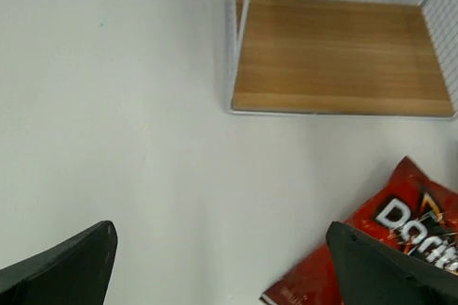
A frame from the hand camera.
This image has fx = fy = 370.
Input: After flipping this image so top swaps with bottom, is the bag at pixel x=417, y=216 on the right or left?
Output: right
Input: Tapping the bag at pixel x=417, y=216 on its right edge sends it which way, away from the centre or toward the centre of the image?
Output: toward the centre
